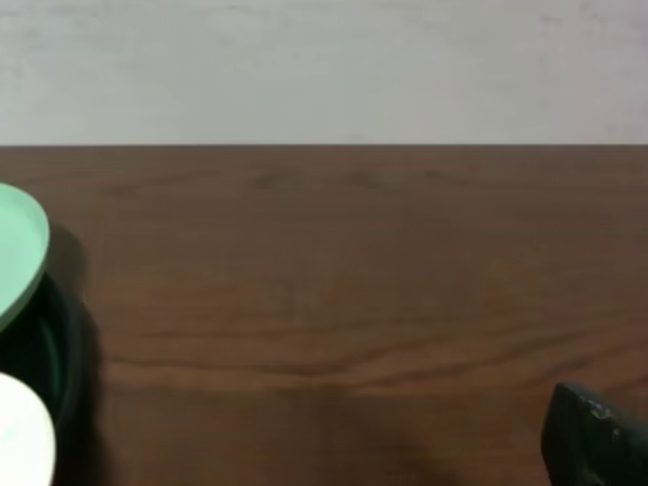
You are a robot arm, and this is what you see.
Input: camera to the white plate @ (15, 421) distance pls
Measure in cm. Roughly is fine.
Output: 26 centimetres
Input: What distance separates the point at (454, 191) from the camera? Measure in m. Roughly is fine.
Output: 0.55 metres
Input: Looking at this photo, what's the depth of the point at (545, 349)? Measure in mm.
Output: 376 millimetres
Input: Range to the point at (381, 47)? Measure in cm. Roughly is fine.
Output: 58 centimetres
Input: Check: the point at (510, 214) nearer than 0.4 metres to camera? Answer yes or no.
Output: no
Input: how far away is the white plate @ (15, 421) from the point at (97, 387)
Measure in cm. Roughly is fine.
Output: 7 centimetres
